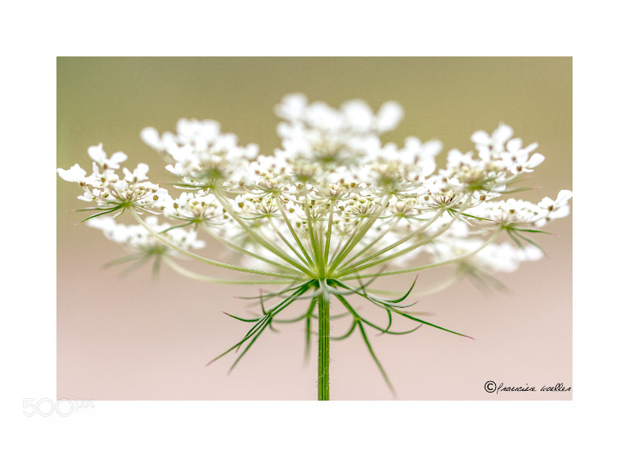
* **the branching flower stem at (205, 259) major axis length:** 0.027 metres
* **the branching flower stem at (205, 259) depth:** 0.106 metres
